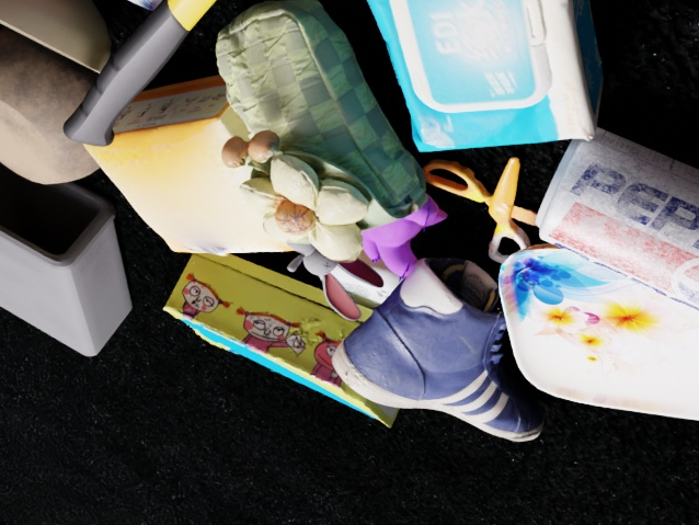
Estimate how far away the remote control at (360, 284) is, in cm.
87.7
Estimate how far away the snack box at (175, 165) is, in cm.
84.8
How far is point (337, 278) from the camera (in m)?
0.76
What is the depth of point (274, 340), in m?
0.90
